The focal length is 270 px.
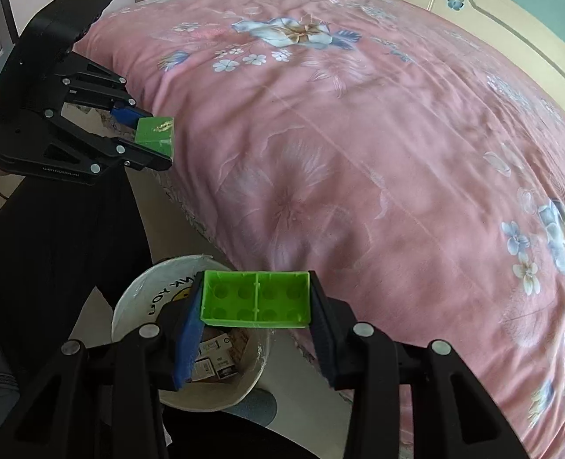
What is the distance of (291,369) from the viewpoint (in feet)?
2.112

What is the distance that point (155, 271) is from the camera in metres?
0.405

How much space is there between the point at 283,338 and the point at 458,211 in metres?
0.591

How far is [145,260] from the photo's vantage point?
471 millimetres

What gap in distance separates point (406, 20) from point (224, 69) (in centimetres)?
105.1

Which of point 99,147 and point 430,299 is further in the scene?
point 430,299

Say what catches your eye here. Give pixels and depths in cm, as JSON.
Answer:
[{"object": "bright green hollow brick", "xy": [255, 300], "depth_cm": 10.3}, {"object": "block", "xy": [154, 132], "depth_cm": 18.4}, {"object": "trash bin", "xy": [135, 300], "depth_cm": 39.8}]

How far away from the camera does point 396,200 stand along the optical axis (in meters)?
0.203

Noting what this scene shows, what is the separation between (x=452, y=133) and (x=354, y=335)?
333 millimetres

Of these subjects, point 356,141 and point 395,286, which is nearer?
point 395,286

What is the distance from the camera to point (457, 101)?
1.167 ft

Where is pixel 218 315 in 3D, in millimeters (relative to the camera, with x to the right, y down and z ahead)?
(-25, 34, 102)

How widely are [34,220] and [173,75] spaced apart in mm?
268

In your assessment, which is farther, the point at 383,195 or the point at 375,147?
the point at 375,147

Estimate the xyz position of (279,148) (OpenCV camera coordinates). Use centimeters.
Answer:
(-0.2, -7.2, 23.3)

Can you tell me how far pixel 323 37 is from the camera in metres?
0.389

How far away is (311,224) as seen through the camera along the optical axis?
0.217m

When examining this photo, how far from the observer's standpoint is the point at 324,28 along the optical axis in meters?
0.421
